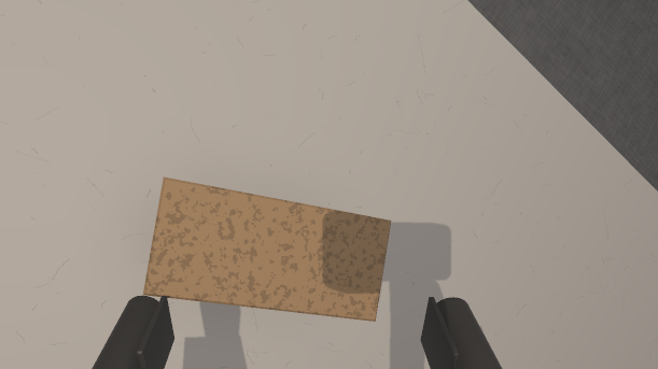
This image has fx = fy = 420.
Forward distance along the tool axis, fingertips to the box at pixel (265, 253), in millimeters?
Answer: Approximately 16 millimeters
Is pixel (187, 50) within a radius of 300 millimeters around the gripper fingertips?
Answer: Yes
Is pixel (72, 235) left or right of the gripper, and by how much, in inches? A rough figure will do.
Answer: Left by 4 inches
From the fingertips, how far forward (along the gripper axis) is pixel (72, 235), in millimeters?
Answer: Approximately 61 millimeters
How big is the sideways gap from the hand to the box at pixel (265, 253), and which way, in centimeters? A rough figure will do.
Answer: Left by 1 centimeter
